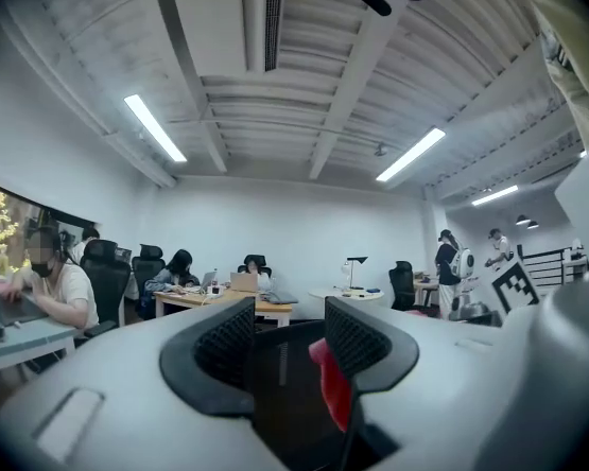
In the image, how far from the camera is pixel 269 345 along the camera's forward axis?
332 millimetres

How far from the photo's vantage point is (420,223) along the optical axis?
10.319 ft

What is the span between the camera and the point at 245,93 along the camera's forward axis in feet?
4.560

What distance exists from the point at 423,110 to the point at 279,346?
263.3 cm

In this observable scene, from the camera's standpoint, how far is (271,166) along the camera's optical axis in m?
2.772

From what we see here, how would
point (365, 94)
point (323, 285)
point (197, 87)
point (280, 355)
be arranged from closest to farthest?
point (280, 355), point (197, 87), point (365, 94), point (323, 285)

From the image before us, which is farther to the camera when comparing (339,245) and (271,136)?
(339,245)

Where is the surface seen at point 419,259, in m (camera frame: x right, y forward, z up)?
(2.755, 3.023, -0.571)

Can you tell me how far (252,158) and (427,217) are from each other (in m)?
4.126

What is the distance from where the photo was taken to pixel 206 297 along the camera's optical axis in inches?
48.41

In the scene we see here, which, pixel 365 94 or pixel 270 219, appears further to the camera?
pixel 270 219

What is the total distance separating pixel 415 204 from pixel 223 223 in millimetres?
4133

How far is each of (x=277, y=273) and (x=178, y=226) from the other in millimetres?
1965

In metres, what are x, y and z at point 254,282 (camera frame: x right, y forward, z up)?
(-0.432, 1.673, -0.515)

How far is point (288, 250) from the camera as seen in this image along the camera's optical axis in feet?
8.838

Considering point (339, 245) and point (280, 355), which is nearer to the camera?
point (280, 355)

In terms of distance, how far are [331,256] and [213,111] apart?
2.876m

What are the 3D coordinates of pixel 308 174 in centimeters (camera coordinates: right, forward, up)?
(26.2, 284.2, 113.9)

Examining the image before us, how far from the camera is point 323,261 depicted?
2.744 metres

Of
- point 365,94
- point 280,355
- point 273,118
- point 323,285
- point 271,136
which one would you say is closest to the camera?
point 280,355

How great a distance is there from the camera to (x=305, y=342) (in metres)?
0.374

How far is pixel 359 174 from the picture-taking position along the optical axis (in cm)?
298.2

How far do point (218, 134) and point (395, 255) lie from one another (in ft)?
12.564
